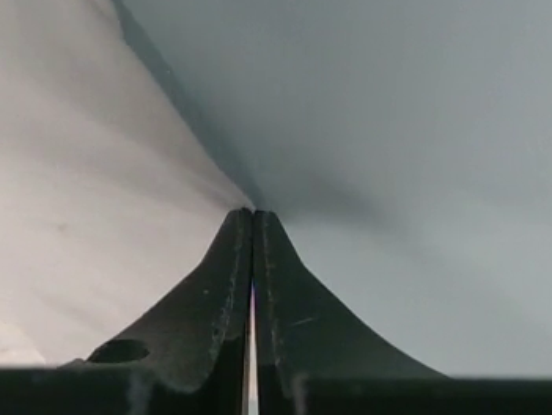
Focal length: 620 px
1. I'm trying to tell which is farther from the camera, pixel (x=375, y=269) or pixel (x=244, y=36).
Pixel (x=375, y=269).
